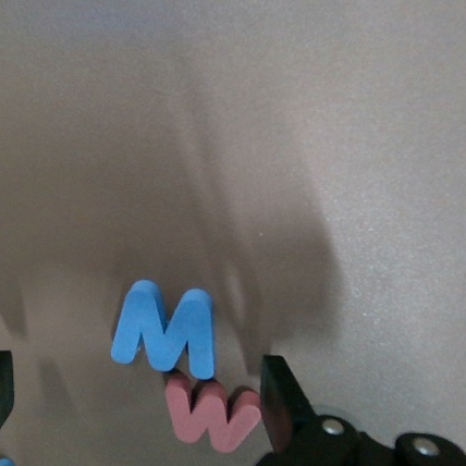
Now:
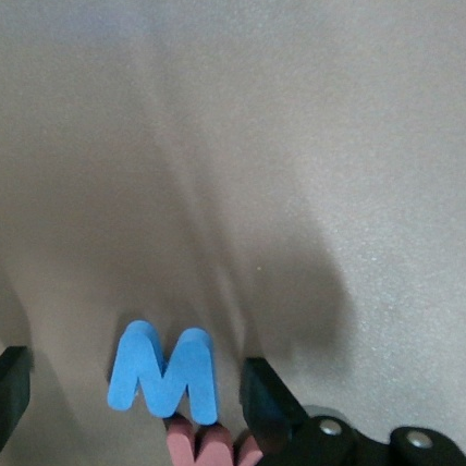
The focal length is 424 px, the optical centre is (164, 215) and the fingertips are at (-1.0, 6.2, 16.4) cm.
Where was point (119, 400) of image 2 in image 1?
[122, 353]
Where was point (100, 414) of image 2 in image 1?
[104, 367]
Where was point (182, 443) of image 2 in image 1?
[179, 396]
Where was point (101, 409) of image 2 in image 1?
[105, 363]
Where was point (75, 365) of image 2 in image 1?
[80, 321]
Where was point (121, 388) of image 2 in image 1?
[124, 342]
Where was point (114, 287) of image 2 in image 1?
[121, 250]
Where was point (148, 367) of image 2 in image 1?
[151, 324]
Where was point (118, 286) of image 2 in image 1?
[124, 249]
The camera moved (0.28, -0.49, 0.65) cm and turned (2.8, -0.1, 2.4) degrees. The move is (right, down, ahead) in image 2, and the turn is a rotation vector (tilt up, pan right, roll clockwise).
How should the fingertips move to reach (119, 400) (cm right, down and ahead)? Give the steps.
Match in image 1: (122, 353)
Lens distortion: small
Corrected for the turn = (122, 353) rotated by (-2.8, 0.1, -2.4) degrees = (128, 378)
Parallax in y = 378 - 400 = -22 px
Pixels from centre = 378 - 215 = 163 px
Depth = (focal length × move down - pixels from centre × move ahead) / parallax = (424 × (-0.49) - 163 × 0.65) / (-22) = (-207.76 - 105.95) / (-22) = -313.71 / (-22) = 14.3 cm
Right of the camera = (x - centre x) × depth / focal length = (119 - 164) × 14.3 / 424 = -1.5 cm
Down from the camera = (y - centre y) × depth / focal length = (400 - 215) × 14.3 / 424 = 6.2 cm
From the fingertips = (right, down, depth) - fingertips = (-1.5, 6.2, 14.3) - (-1.0, 6.2, 16.4) = (-0.5, 0.0, -2.1) cm
Between the fingers? yes
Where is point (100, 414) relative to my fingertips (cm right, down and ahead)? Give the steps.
Match in image 1: (104, 367)
Lens distortion: small
Corrected for the turn = (104, 367) rotated by (-2.8, 0.1, -2.4) degrees = (111, 393)
Parallax in y = 393 - 414 = -21 px
Pixels from centre = 393 - 215 = 178 px
Depth = (focal length × move down - pixels from centre × move ahead) / parallax = (424 × (-0.49) - 178 × 0.65) / (-21) = (-207.76 - 115.7) / (-21) = -323.46 / (-21) = 15.4 cm
Right of the camera = (x - centre x) × depth / focal length = (100 - 164) × 15.4 / 424 = -2.3 cm
Down from the camera = (y - centre y) × depth / focal length = (414 - 215) × 15.4 / 424 = 7.2 cm
From the fingertips = (right, down, depth) - fingertips = (-2.3, 7.2, 15.4) - (-1.0, 6.2, 16.4) = (-1.3, 1.0, -1.0) cm
Between the fingers? yes
